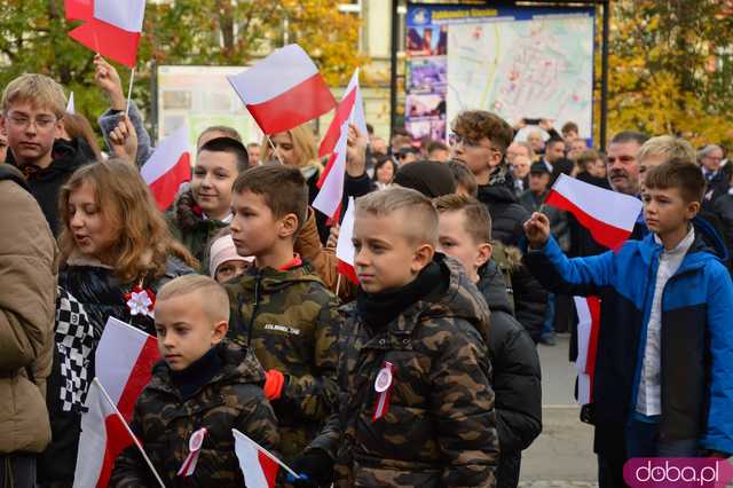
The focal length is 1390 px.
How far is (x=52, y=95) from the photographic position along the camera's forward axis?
243 inches

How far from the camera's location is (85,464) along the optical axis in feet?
15.1

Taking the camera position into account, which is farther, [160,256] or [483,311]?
[160,256]

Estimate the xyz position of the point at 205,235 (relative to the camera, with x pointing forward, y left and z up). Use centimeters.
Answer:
(638, 74, 4)

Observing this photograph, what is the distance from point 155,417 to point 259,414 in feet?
1.08

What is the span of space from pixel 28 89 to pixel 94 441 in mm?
2132

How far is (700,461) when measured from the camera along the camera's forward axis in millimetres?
5656

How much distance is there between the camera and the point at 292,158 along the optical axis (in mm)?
7277

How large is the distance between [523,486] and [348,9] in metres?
37.0

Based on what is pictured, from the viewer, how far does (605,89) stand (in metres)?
18.5

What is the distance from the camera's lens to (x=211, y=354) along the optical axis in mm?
4438

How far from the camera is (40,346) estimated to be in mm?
4141

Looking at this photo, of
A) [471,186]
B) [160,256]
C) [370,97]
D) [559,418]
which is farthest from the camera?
[370,97]

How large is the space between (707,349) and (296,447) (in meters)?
1.92

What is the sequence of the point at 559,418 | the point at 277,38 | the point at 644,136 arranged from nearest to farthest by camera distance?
the point at 644,136, the point at 559,418, the point at 277,38

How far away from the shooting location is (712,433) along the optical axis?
5.62m

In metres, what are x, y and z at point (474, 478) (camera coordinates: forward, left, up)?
(4.02, -0.31, -0.68)

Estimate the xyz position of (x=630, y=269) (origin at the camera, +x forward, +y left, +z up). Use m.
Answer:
(5.98, -1.14, -0.11)

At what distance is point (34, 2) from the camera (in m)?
24.3

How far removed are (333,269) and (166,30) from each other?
2143 centimetres

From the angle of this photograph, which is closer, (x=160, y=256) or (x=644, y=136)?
(x=160, y=256)

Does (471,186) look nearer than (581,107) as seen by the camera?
Yes

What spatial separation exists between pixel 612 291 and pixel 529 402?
1263 mm
